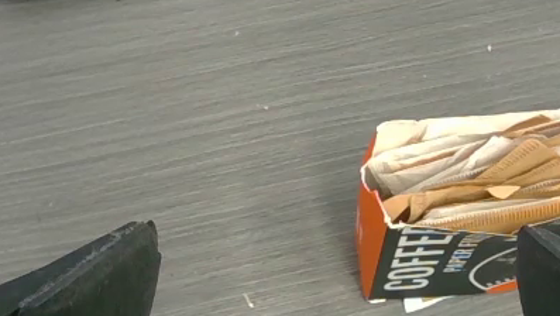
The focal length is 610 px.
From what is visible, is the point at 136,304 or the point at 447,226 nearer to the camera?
the point at 136,304

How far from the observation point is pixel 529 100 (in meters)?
0.456

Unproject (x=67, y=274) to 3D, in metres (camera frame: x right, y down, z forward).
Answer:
(-0.037, 0.020, 0.111)

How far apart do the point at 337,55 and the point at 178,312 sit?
227mm

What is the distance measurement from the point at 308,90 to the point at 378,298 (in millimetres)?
169

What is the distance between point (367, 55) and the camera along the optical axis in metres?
0.481

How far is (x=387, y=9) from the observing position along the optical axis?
19.66 inches

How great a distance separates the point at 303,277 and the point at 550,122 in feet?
0.629

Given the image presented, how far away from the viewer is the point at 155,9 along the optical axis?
0.511 m

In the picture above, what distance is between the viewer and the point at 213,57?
487 millimetres

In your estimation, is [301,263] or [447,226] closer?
[447,226]

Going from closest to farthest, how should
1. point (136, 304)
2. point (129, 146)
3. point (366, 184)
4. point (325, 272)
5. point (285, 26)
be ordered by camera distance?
point (136, 304) → point (366, 184) → point (325, 272) → point (129, 146) → point (285, 26)

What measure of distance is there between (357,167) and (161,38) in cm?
19.0

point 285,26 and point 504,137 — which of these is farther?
point 285,26

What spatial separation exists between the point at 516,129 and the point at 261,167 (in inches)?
7.83

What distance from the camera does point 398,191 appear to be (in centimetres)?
30.7

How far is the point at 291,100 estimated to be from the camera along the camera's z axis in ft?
1.529

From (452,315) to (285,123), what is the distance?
18.2cm

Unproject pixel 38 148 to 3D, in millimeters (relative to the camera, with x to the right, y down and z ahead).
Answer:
(-172, -7, 460)

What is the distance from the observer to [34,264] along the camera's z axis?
422mm

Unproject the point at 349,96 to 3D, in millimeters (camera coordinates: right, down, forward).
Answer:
(54, -47, 465)

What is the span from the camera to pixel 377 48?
483 millimetres

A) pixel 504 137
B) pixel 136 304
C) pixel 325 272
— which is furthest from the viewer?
pixel 325 272
